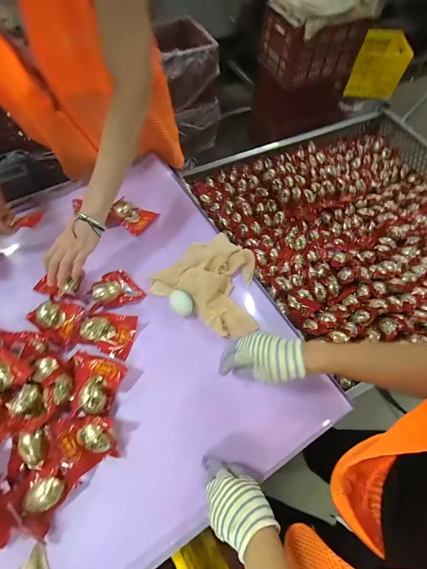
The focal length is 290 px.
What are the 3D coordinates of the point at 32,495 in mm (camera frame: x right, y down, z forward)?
(-275, 320, 437)

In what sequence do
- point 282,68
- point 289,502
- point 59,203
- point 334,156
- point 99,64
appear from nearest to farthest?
1. point 99,64
2. point 59,203
3. point 289,502
4. point 334,156
5. point 282,68

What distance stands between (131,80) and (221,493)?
0.677 m

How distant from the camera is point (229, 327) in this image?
596 mm

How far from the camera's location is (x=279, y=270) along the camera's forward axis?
32.81 inches

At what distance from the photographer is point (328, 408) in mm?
523

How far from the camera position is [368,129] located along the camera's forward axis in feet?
3.937

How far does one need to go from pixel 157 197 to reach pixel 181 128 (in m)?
1.053

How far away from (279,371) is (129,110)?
1.812ft

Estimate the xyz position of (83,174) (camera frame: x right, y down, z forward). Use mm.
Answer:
(-378, -320, 837)

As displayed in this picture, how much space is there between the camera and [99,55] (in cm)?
54.6

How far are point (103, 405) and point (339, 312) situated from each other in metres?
0.613

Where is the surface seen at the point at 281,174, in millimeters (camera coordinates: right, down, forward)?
(243, -394, 1031)

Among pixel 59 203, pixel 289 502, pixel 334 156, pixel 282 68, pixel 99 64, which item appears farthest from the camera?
pixel 282 68

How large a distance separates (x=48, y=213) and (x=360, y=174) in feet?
3.525

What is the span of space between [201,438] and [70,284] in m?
0.402

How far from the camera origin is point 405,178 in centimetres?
109.3

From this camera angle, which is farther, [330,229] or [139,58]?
[330,229]

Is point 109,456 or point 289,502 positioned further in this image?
point 289,502

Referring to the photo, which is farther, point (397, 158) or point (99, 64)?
point (397, 158)

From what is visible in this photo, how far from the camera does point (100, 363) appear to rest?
0.533 meters

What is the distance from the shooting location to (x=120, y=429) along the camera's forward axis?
0.514 m

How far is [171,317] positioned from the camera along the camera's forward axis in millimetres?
628
